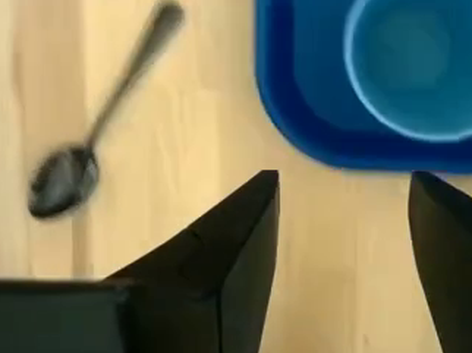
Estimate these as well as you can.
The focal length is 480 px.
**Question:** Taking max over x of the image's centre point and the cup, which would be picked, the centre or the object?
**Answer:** the object

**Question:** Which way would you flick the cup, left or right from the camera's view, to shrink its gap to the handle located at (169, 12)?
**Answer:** left

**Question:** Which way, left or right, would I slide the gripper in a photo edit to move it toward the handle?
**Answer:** left

